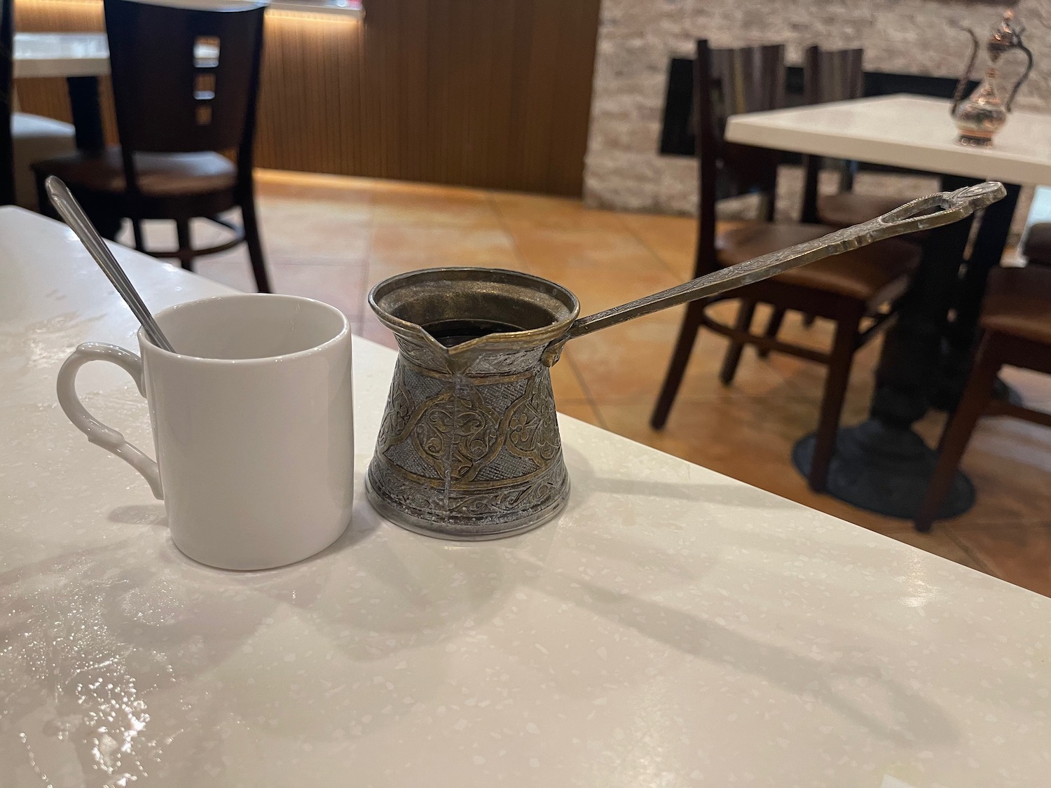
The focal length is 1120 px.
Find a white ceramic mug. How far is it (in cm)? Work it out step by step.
Pixel: (241, 424)
Opposite edges: (182, 305), (304, 557)
Size in pixels = sqrt((304 - 182)**2 + (557 - 305)**2) = 280 px
True size ~ 8.7 cm
Distance from the camera = focal length * true size / size in pixels = 1120 * 8.7 / 280 = 34.8 cm
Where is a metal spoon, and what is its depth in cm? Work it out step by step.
Pixel: (103, 258)
Opposite edges: (48, 176), (172, 352)
Size in pixels = sqrt((172 - 48)**2 + (352 - 176)**2) = 215 px
True size ~ 6.7 cm
Distance from the camera = focal length * true size / size in pixels = 1120 * 6.7 / 215 = 34.9 cm
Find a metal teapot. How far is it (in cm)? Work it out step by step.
Pixel: (502, 377)
Opposite edges: (366, 477), (996, 183)
Size in pixels = sqrt((996 - 366)**2 + (477 - 183)**2) = 695 px
True size ~ 22.7 cm
Distance from the camera = focal length * true size / size in pixels = 1120 * 22.7 / 695 = 36.6 cm
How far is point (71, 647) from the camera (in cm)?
33.3
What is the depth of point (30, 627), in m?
0.338
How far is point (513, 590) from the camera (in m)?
0.357
